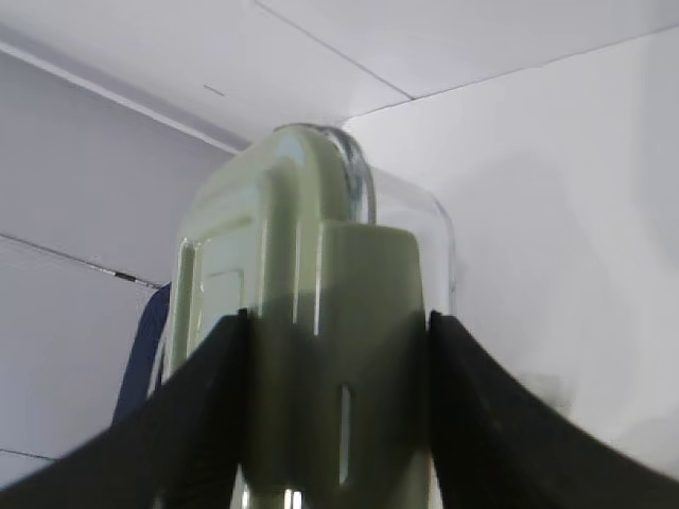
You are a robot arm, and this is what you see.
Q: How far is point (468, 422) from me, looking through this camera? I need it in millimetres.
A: 80
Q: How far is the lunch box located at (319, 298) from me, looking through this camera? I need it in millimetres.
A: 102
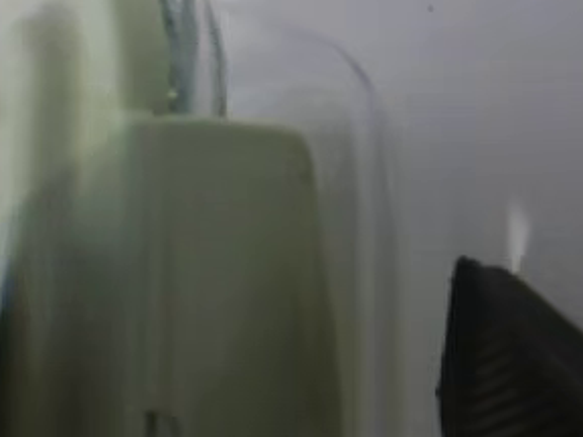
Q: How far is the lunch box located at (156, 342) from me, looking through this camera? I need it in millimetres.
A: 107
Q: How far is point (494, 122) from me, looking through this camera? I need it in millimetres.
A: 137
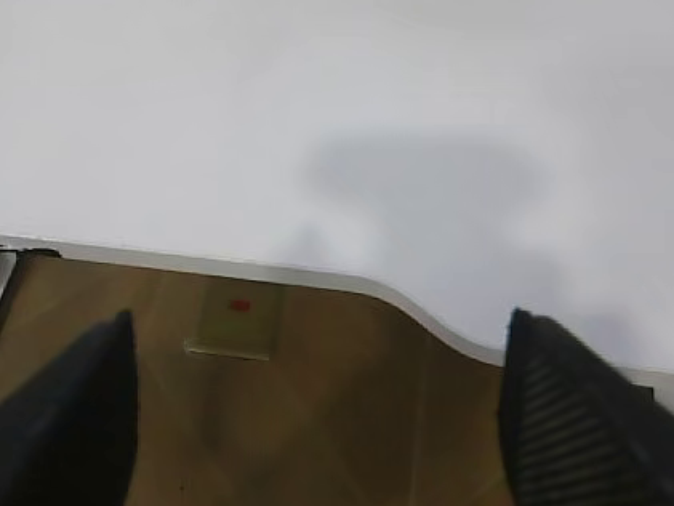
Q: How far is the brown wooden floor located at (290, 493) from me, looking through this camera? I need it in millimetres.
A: 1102
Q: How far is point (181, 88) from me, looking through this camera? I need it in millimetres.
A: 389
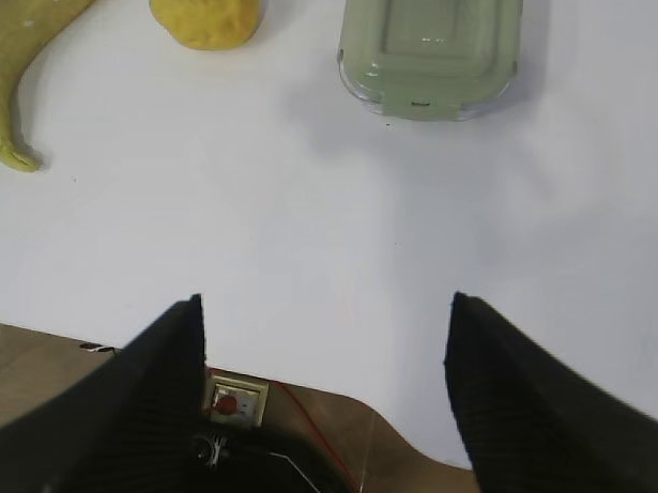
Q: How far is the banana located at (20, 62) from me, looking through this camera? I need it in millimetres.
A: 391
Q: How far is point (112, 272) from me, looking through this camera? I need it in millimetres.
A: 359
